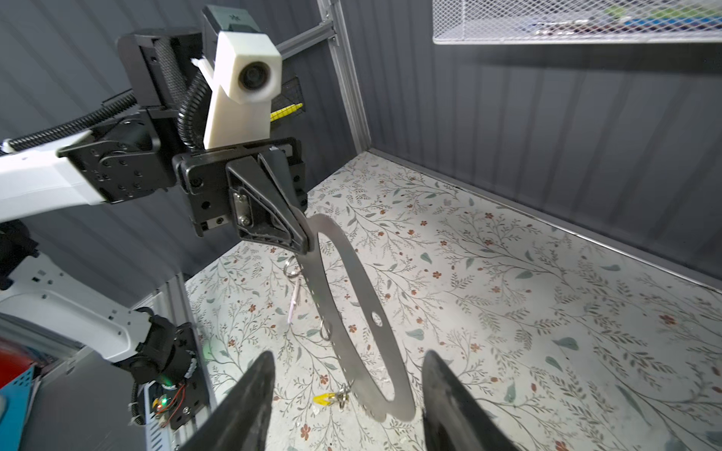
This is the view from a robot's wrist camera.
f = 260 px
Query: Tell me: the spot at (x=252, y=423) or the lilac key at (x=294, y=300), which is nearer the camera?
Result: the spot at (x=252, y=423)
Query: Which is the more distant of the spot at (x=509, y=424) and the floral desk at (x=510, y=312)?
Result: the floral desk at (x=510, y=312)
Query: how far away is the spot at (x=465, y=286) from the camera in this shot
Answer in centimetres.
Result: 50.8 centimetres
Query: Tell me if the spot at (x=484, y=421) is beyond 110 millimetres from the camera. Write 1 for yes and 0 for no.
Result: 0
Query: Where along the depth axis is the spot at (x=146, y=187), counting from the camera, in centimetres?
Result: 23.8 centimetres
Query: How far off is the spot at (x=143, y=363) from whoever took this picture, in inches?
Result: 16.8 inches
